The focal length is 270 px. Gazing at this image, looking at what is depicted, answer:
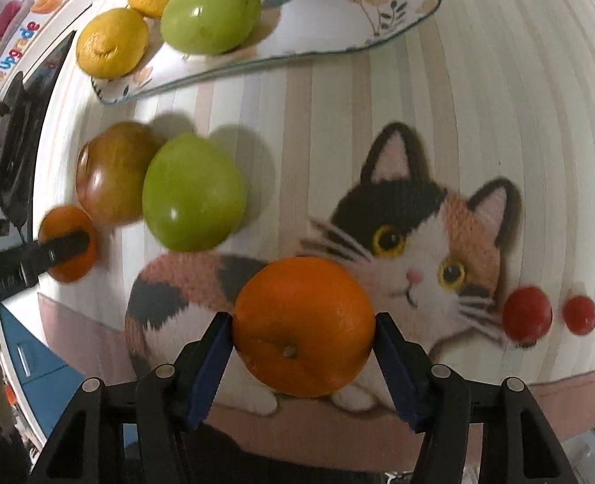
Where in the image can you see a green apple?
[210,14]

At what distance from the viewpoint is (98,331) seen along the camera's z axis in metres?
0.200

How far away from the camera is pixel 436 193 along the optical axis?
126 millimetres

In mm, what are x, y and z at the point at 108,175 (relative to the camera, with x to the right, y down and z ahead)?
(-100, -36, 116)

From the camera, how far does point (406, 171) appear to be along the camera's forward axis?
129mm

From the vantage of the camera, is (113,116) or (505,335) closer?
(505,335)

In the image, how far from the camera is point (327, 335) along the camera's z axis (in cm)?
9.4

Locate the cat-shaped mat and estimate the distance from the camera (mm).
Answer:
[396,230], 133 mm

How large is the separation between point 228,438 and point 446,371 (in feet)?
0.601

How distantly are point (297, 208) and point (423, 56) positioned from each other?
4.74 inches

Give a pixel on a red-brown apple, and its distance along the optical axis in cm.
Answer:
(112, 172), 11.6 cm

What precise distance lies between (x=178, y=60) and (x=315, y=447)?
0.963 ft

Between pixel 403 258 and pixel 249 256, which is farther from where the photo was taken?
pixel 249 256

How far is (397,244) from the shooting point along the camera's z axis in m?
0.133

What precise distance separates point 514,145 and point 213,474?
34.5 centimetres

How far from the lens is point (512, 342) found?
116 millimetres

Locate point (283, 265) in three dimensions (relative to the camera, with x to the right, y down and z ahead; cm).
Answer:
(-0.6, 1.0, 11.1)

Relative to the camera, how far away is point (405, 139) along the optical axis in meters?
0.128

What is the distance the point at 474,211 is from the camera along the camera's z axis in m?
0.121
